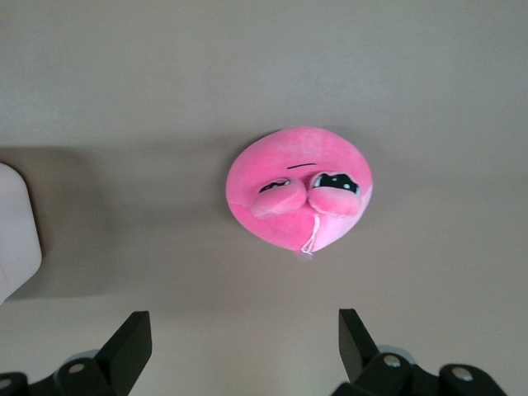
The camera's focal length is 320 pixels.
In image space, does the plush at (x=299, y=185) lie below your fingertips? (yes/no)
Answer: No.
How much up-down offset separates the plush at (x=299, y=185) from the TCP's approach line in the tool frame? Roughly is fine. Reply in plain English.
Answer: 5 cm up.
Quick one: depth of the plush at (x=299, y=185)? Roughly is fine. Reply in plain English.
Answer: Estimated at 33 cm.
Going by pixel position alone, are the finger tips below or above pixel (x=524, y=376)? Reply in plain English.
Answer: In the photo, the finger tips are above pixel (x=524, y=376).
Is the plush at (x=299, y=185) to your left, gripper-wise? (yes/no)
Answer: no
